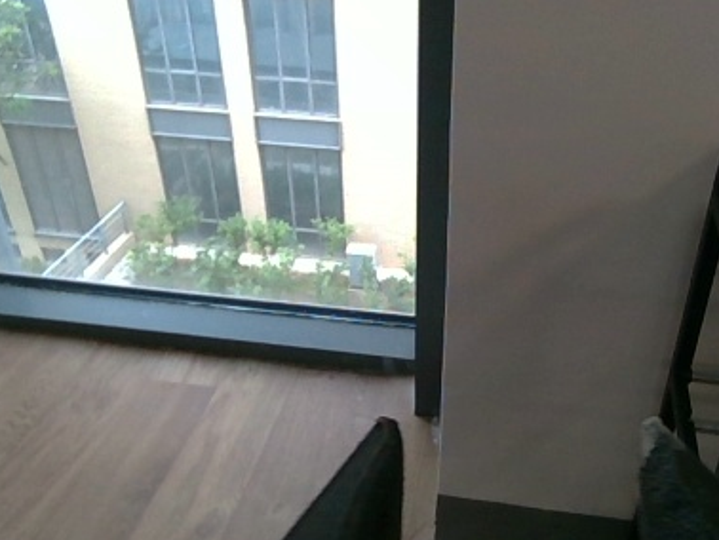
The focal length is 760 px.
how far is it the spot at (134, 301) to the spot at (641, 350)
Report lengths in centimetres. I get 89.5cm.
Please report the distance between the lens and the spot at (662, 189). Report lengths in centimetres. I'd say 52.1cm.
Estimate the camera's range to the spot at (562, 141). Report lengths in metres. Roughly 0.522m.
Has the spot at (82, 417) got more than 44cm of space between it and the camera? Yes
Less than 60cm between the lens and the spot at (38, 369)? No
